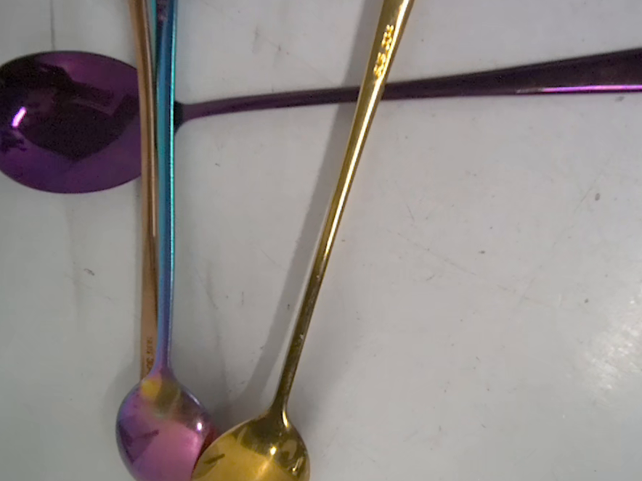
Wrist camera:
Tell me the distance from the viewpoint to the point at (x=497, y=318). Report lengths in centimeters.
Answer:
15.5 cm
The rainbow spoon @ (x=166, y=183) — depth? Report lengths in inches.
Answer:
6.1 in
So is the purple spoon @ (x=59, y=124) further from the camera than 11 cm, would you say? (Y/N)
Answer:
Y
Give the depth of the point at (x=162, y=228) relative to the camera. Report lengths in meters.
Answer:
0.157 m
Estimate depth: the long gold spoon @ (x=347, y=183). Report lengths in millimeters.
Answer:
152 mm
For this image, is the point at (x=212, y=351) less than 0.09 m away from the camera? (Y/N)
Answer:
N
